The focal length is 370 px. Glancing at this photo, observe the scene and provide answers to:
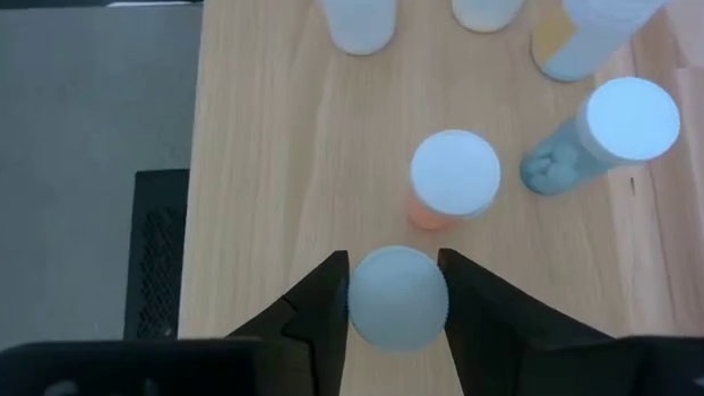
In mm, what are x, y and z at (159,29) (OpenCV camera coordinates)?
(-673, -587, 1289)

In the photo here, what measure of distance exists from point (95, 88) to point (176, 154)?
15.95 inches

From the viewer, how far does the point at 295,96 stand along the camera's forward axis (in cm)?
18.3

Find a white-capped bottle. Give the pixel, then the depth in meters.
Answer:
(396, 297), 0.089 meters

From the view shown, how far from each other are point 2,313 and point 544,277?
1.61m

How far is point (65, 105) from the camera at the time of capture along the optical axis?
1280 mm

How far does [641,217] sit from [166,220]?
0.70 metres

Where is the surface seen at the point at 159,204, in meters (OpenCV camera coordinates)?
(-0.362, 0.012, 0.691)

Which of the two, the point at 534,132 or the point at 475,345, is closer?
the point at 475,345

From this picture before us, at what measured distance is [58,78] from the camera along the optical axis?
1.30 meters

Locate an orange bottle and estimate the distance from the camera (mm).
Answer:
(452, 177), 105 mm

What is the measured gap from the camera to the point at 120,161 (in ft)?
4.00

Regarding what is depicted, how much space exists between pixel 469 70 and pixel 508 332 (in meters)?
0.15

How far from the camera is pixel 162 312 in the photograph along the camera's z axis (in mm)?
650

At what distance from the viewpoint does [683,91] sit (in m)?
0.32

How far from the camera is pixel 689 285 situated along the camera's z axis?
0.930 feet

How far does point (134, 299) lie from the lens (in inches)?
26.22

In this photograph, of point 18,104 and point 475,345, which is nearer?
point 475,345

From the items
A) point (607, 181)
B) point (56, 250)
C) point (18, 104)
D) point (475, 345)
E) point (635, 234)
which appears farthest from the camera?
point (18, 104)
